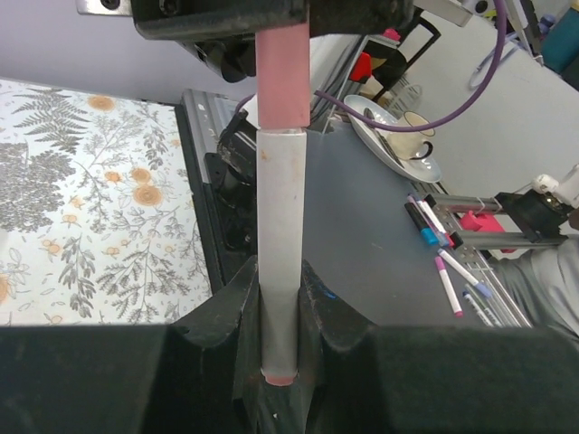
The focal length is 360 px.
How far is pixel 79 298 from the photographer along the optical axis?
1.256 ft

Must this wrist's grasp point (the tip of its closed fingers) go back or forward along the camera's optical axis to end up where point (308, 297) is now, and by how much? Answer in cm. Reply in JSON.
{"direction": "back", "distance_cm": 5.2}

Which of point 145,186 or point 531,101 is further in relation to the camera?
point 531,101

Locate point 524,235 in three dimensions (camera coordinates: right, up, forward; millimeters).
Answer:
(595, -38, 864)

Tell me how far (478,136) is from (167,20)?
8.401 feet

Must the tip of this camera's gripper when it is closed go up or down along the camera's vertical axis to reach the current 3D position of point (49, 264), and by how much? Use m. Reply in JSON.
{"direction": "down", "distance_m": 0.032}

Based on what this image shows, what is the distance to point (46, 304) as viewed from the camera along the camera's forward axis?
366 millimetres

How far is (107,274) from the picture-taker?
1.353ft

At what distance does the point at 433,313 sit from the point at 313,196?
0.945 feet

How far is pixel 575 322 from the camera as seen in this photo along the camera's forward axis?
769mm

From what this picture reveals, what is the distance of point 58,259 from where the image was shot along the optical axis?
400 millimetres

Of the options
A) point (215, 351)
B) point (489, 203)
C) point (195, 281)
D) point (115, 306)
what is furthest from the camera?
point (489, 203)

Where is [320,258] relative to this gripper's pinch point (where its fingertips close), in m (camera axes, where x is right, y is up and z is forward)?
(0.062, -0.042, 0.418)

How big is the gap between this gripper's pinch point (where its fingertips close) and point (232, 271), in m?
0.340

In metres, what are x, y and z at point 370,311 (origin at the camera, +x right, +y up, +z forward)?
(0.134, -0.138, 0.537)

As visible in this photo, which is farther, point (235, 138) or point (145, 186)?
point (145, 186)

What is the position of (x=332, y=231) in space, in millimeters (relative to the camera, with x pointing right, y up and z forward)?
(88, -19, 622)

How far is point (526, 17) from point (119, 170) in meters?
0.657

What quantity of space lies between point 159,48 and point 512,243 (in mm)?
863

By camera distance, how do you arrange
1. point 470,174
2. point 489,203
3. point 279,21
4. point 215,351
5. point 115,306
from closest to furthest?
point 215,351 → point 279,21 → point 115,306 → point 489,203 → point 470,174

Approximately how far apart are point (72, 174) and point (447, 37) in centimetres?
267.1

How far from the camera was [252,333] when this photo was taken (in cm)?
8.6

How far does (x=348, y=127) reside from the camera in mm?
900

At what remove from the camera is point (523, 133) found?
6.719ft

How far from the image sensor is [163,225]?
487 mm

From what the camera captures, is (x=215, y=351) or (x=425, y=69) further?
(x=425, y=69)

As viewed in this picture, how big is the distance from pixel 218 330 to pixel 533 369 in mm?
55
